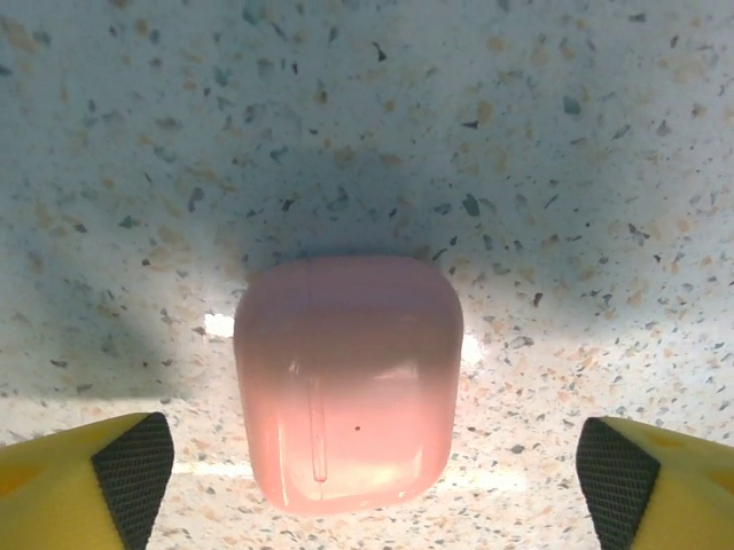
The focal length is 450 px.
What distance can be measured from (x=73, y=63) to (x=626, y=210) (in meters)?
0.109

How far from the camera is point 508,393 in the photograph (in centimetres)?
11.5

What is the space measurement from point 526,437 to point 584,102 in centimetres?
8.7

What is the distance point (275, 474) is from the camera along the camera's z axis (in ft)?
0.290

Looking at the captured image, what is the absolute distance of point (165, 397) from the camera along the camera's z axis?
4.03 inches

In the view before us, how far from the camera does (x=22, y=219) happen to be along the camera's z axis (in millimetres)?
82

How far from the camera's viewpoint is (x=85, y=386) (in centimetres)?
9.9

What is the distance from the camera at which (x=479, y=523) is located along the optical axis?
13.6 centimetres

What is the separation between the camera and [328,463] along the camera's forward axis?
0.089m

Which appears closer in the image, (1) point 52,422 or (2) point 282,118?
(2) point 282,118

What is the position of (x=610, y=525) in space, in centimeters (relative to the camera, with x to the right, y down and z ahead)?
(4.5, 4.6, 8.1)

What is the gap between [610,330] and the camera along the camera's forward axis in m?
0.110

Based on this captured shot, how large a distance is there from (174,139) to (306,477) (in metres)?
0.069

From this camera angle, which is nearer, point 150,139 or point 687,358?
point 150,139

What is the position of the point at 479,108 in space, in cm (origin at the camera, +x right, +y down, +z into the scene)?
(2.1, -3.1, 8.4)

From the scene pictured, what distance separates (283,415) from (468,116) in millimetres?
66

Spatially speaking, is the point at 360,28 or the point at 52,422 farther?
the point at 52,422
